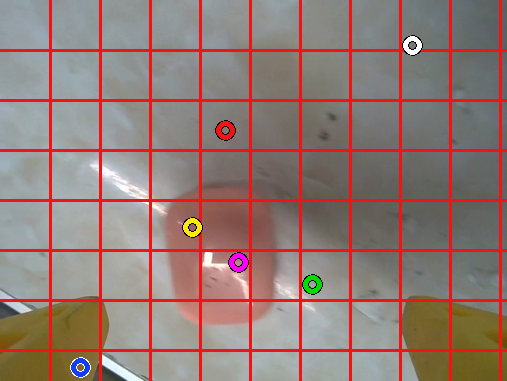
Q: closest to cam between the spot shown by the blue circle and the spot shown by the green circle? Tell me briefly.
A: The spot shown by the blue circle is in front.
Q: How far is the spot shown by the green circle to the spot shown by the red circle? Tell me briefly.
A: I get 8.1 cm.
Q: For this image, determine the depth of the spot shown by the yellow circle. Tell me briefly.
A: Looks like 13.8 cm.
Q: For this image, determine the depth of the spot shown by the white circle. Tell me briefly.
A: The camera is 12.2 cm from the spot shown by the white circle.
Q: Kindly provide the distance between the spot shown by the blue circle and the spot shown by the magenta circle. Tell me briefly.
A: Looks like 7.0 cm.
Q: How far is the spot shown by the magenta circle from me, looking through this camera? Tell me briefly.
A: 13.7 cm or so.
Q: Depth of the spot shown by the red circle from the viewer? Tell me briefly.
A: Close to 13.5 cm.
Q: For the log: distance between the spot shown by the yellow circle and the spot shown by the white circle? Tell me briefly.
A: They're about 11.8 cm apart.
